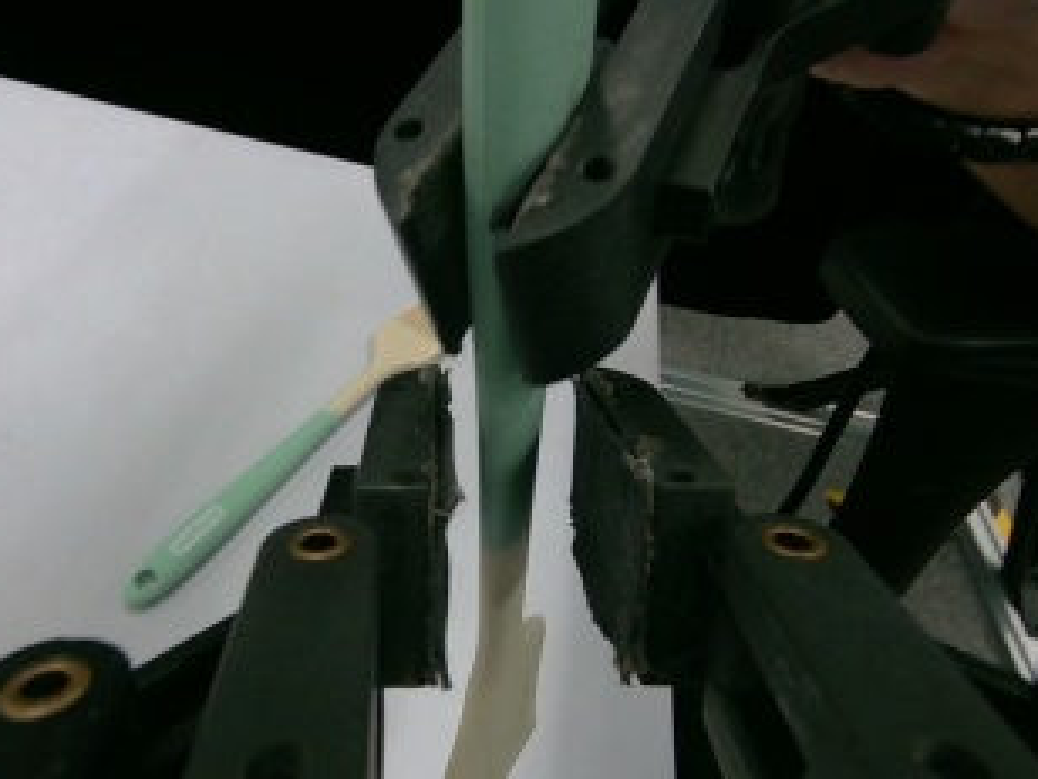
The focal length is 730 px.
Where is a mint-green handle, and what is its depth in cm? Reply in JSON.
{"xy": [200, 534], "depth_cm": 26.1}
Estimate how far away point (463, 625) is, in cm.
26.6
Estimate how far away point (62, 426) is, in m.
0.292
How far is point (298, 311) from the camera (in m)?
0.363
